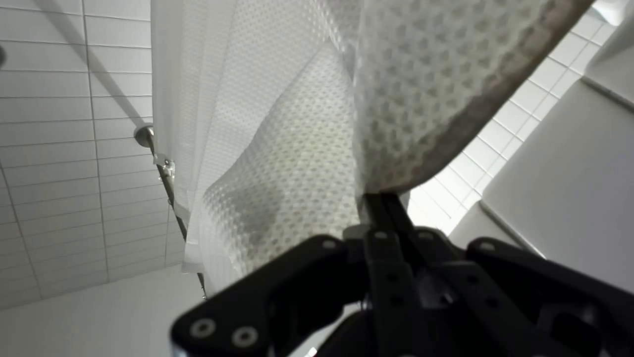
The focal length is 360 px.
From the lens, the round flange at (144, 135) is about 1.111 m away.
From the lens, the point at (140, 264) is about 1.481 m away.
From the lens, the tiled wall at (54, 208) is about 1.126 m away.
From the lens, the point at (396, 149) is about 0.159 m away.
From the lens, the point at (613, 259) is about 0.154 m away.
From the lens, the point at (137, 82) is about 1.007 m away.
Between the point at (591, 229) and the point at (46, 171), the lens is nearest to the point at (591, 229).
